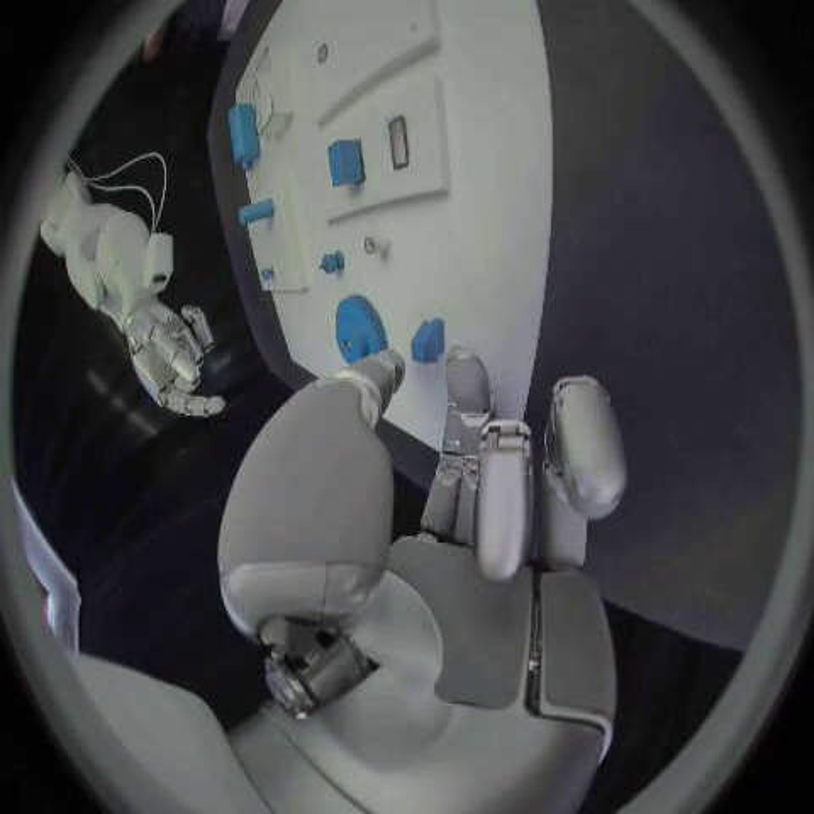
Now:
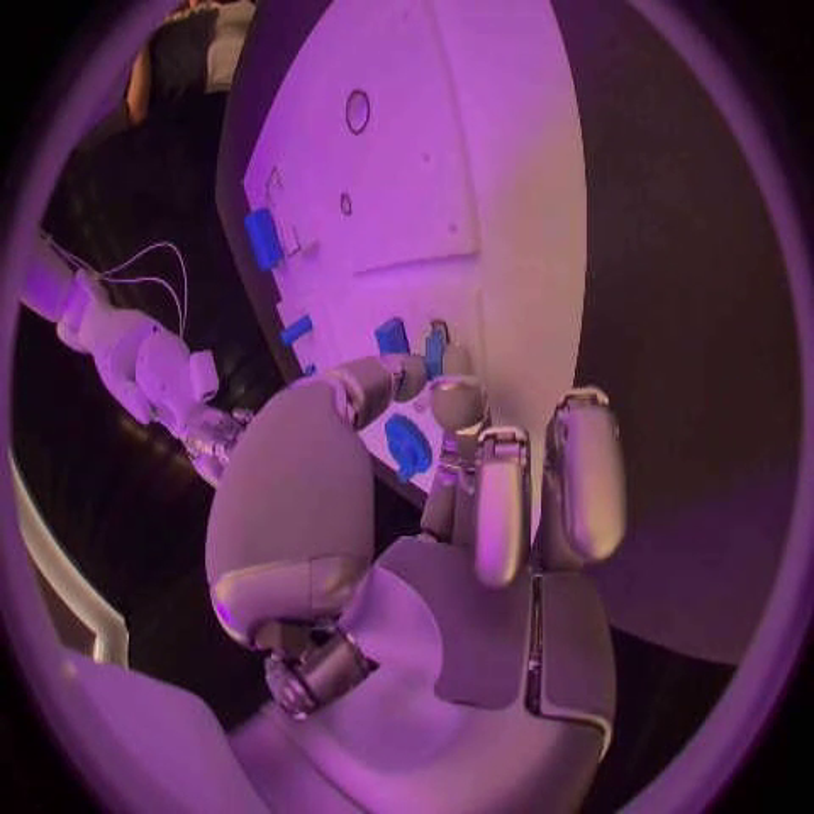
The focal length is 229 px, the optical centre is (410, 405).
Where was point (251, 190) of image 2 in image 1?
[241, 96]
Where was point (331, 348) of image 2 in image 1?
[290, 234]
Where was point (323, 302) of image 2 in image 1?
[288, 179]
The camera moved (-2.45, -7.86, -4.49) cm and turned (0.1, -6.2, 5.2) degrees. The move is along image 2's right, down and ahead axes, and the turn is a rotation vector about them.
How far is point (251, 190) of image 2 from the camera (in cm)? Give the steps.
In image 1: (241, 96)
Lens distortion: too large to triangulate
Depth ≈ 21.8 cm
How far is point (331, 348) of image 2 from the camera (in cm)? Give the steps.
In image 1: (290, 234)
Lens distortion: too large to triangulate
Depth ≈ 25.5 cm
